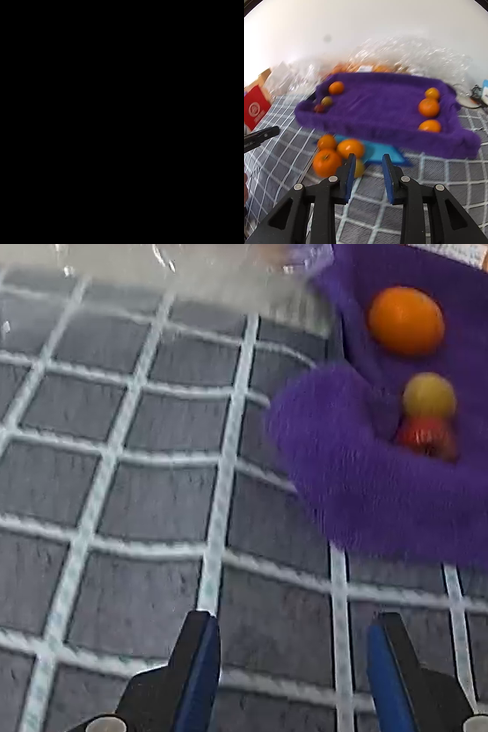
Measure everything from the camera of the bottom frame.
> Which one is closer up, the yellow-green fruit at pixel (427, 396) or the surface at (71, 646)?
surface at (71, 646)
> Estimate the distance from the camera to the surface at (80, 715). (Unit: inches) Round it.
5
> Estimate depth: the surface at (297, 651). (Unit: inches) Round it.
6
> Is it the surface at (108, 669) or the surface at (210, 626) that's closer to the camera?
surface at (210, 626)
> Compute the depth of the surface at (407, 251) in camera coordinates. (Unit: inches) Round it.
12
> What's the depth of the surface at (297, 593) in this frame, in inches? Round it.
7
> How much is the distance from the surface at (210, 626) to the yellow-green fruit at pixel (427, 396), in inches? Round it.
6
